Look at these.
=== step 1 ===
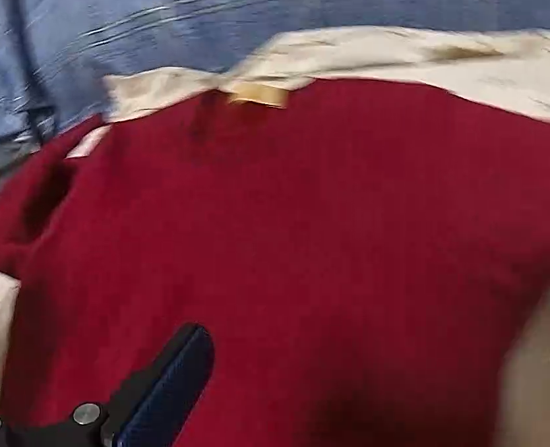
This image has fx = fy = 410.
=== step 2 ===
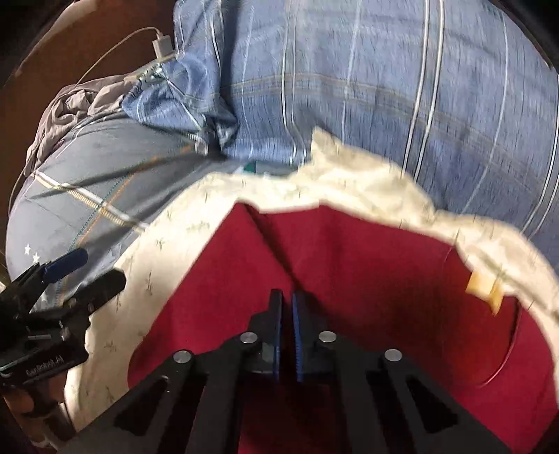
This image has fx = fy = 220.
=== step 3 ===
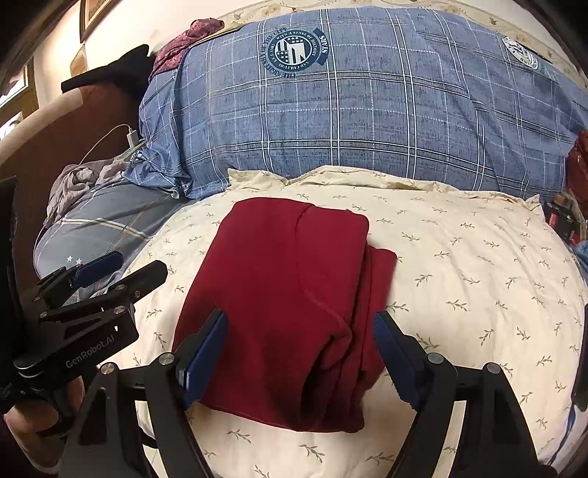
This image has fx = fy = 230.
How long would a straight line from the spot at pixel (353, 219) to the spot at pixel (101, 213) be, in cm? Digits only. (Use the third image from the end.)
20.0

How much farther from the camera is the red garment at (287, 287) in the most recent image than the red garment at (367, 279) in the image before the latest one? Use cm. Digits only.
10.2

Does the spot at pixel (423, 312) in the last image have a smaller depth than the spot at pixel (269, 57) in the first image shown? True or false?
True.

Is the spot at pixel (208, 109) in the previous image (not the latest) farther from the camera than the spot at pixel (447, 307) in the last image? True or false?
True.

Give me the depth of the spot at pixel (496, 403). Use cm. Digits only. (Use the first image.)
14.2

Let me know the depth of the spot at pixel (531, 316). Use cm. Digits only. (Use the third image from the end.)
15.6

